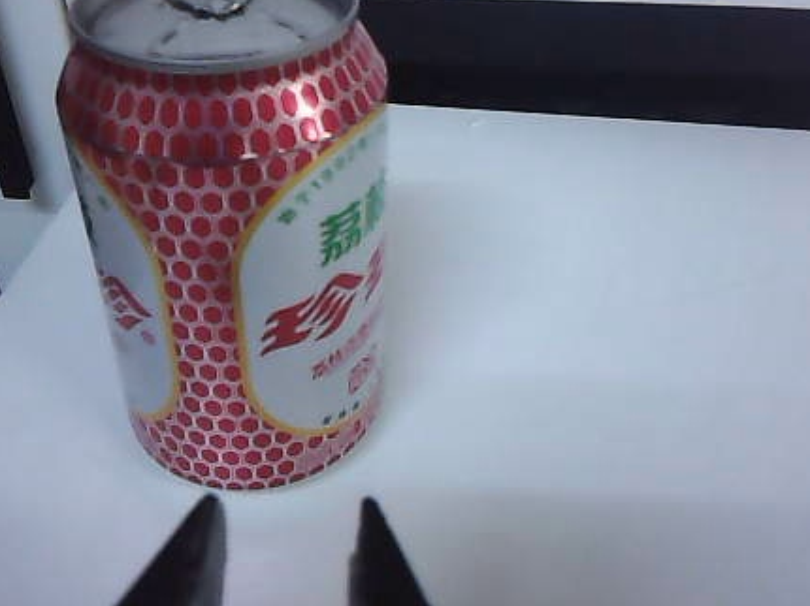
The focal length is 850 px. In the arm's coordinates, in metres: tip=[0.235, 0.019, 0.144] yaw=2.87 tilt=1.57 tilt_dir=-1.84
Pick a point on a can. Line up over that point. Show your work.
Can: pixel (232, 224)
Spot straight below the gripper: below the picture
Offset right in the picture ≈ -0.017 m
Offset up in the picture ≈ 0.065 m
Picture right, in the arm's axes = (cos(yaw), sin(yaw)) = (cos(2.87), sin(2.87)) = (-0.963, 0.268)
Picture up, in the arm's axes = (-sin(yaw), cos(yaw)) = (-0.268, -0.963)
Move = offset right × picture right + offset up × picture up = -0.017 × (-0.963, 0.268) + 0.065 × (-0.268, -0.963) = (-0.001, -0.067) m
Target = tip + move = (0.235, 0.019) + (-0.001, -0.067) = (0.234, -0.048) m
Length of the move = √((-0.001)² + (-0.067)²) = 0.067 m
Lined up before the move (within 0.02 m)? 0.067 ≥ 0.02, so no
